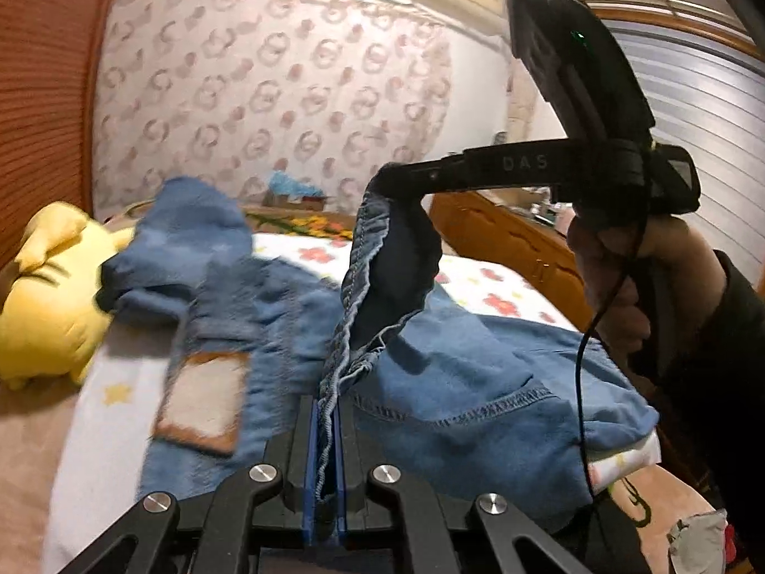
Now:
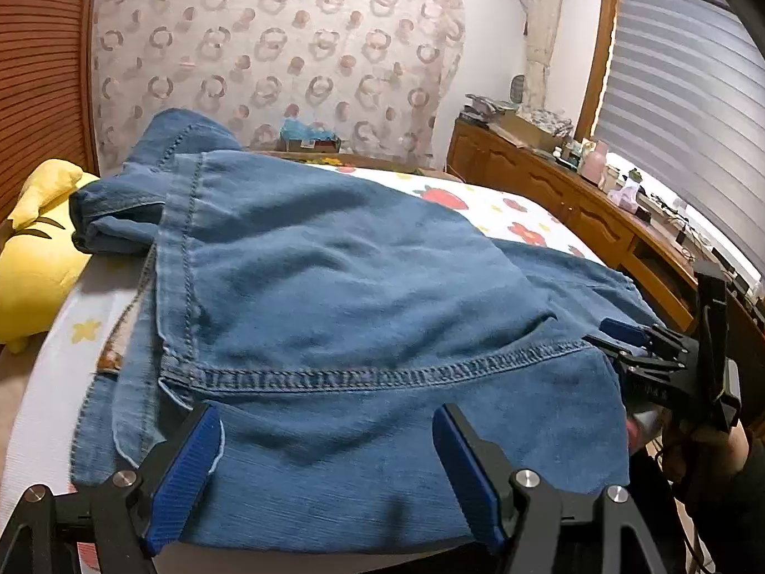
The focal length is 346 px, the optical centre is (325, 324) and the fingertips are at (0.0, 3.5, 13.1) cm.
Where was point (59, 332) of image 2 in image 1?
[91, 393]
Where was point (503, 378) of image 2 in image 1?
[482, 429]
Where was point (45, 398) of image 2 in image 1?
[84, 451]
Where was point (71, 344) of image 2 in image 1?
[105, 405]
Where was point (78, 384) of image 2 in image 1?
[118, 442]
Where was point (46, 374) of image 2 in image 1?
[83, 429]
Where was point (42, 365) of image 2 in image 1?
[79, 421]
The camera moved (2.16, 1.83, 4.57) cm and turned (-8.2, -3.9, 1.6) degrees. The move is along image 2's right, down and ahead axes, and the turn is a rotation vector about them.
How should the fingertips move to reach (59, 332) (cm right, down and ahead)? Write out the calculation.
Match in image 1: (91, 393)
Lens distortion: too large to triangulate
Depth ≈ 18.5 cm
Right of the camera ≈ -18.1 cm
Down from the camera ≈ 0.5 cm
Offset = (right, down, depth) - fingertips = (-18.1, 0.5, 18.5) - (0.0, 3.5, 13.1) = (-18.1, -3.0, 5.4) cm
Between the fingers? no
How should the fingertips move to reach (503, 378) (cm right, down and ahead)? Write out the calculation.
Match in image 1: (482, 429)
Lens distortion: too large to triangulate
Depth ≈ 16.6 cm
Right of the camera ≈ 9.5 cm
Down from the camera ≈ 2.9 cm
Offset = (right, down, depth) - fingertips = (9.5, 2.9, 16.6) - (0.0, 3.5, 13.1) = (9.5, -0.6, 3.5) cm
Between the fingers? no
